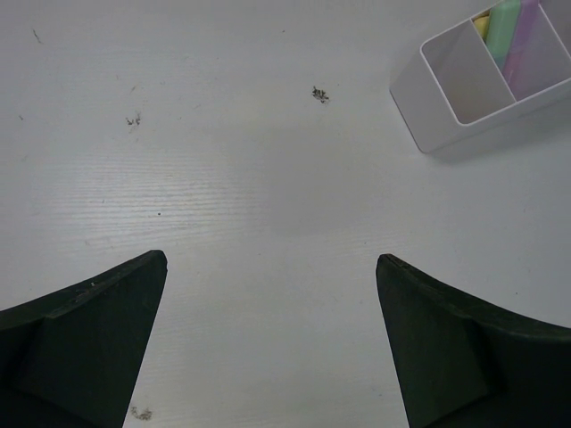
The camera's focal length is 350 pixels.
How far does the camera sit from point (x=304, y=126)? Estimated at 0.374 meters.
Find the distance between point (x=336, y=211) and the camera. Somewhere near 0.360 meters.
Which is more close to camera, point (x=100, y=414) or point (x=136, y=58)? The closer one is point (x=100, y=414).
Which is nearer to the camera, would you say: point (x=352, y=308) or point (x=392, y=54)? Point (x=352, y=308) is closest.
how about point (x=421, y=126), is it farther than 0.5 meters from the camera No.
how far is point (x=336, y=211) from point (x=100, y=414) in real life Estimated: 0.291 meters.
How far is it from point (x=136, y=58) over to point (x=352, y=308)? It comes to 0.338 meters.
